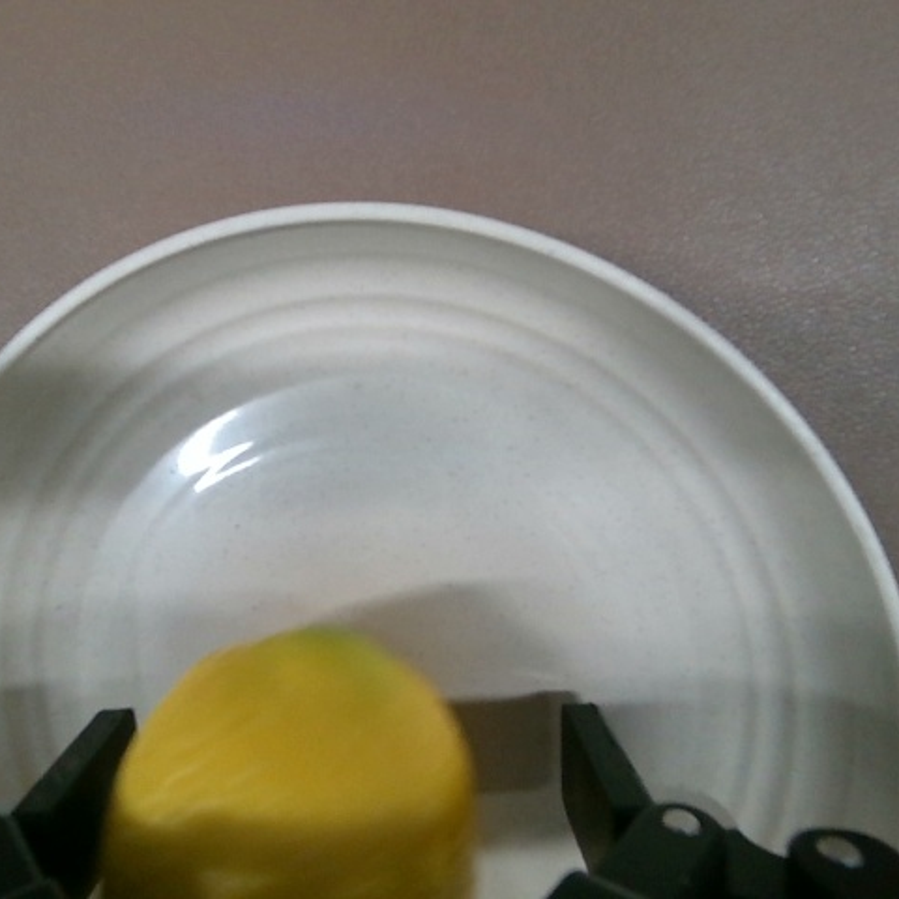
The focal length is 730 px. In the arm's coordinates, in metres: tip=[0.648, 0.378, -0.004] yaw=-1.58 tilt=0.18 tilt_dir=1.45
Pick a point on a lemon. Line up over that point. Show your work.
Lemon: at (293, 770)
Spot straight below the gripper: (351, 716)
Gap right in the picture ≈ 0.003 m
Gap up in the picture ≈ 0.014 m, ignoring height (the point only appears below the landing spot because of the viewpoint)
Picture right, in the arm's axes = (cos(yaw), sin(yaw)) = (cos(-1.58), sin(-1.58)) = (-0.009, -1.000)
Picture up, in the arm's axes = (-sin(yaw), cos(yaw)) = (1.000, -0.009)
Move = gap right * picture right + gap up * picture up = 0.003 * (-0.009, -1.000) + 0.014 * (1.000, -0.009) = (0.014, -0.003) m
New position = tip + move = (0.648, 0.378) + (0.014, -0.003) = (0.662, 0.375) m
Length of the move = sqrt(0.014^2 + (-0.003)^2) = 0.014 m
Lined up to begin with (within 0.02 m)? 0.014 < 0.02, so yes
